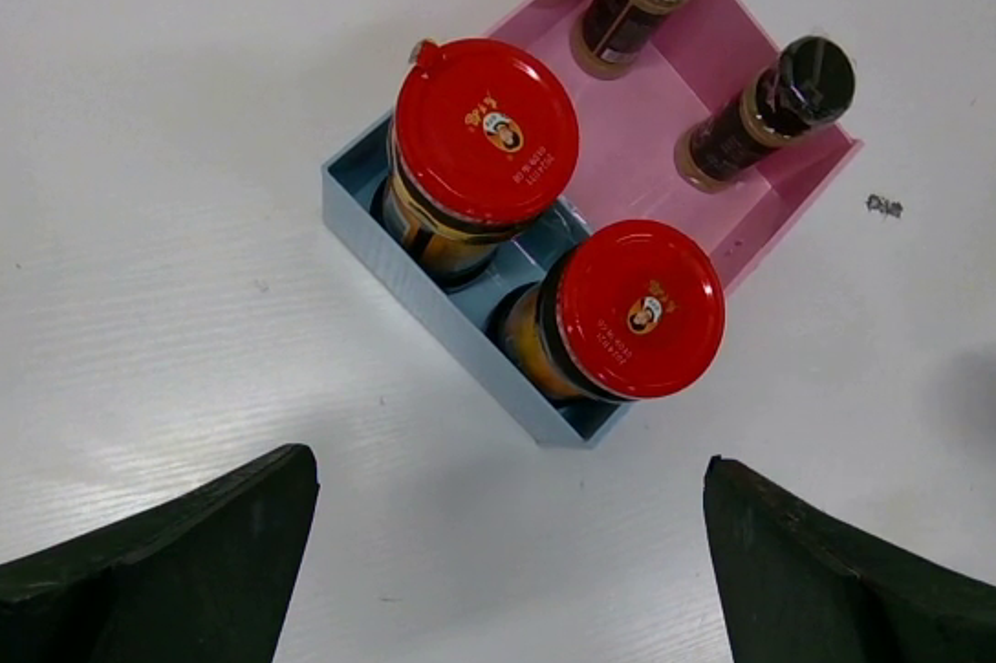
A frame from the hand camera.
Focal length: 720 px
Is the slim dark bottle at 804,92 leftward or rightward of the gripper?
right
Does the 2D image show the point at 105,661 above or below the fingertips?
Below.
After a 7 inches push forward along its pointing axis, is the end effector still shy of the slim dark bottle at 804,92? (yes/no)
Yes.
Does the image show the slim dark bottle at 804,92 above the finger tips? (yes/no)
Yes.
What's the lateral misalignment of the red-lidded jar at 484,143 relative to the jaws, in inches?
left by 0.5
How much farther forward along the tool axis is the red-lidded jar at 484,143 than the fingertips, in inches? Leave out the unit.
5.4
